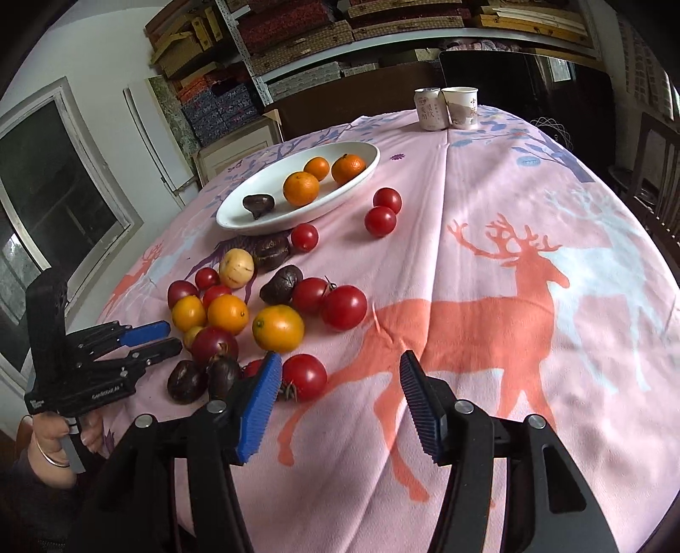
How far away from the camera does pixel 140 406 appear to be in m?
0.180

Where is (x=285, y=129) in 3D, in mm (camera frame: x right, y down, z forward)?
(-305, -863, 1200)

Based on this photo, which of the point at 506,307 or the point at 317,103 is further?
the point at 317,103

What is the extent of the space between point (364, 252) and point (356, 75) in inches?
47.70

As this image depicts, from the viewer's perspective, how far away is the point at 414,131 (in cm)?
46.0

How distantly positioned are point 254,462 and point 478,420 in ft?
0.433

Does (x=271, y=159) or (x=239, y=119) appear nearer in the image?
(x=271, y=159)

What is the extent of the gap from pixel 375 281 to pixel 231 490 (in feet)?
0.597

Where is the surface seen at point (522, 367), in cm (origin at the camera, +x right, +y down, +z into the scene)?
(10.5, 4.5, 12.3)

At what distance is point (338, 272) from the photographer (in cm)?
23.4

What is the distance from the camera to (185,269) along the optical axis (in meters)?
0.352

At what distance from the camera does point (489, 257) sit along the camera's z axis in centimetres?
18.8

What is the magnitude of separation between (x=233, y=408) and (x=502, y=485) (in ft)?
0.415

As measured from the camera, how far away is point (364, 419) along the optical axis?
0.443ft

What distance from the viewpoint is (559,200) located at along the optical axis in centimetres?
19.6

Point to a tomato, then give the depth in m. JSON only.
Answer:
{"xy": [304, 377], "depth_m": 0.146}

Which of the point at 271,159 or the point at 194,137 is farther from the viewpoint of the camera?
the point at 194,137

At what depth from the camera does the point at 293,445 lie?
5.22 inches
